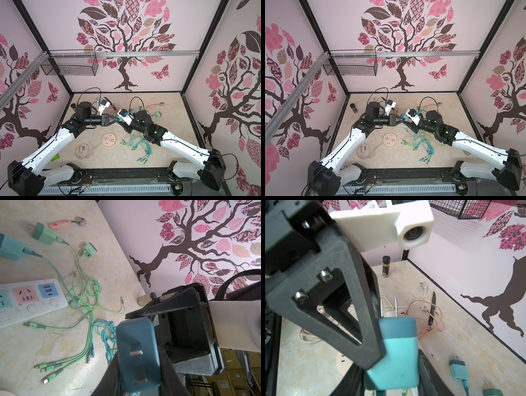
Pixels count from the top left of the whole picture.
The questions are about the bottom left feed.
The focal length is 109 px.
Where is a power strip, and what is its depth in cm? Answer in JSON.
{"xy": [18, 318], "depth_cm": 21.6}
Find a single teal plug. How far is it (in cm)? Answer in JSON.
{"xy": [137, 347], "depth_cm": 7.2}
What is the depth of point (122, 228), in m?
0.74
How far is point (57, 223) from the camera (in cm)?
37.4
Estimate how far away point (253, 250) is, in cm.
54.9
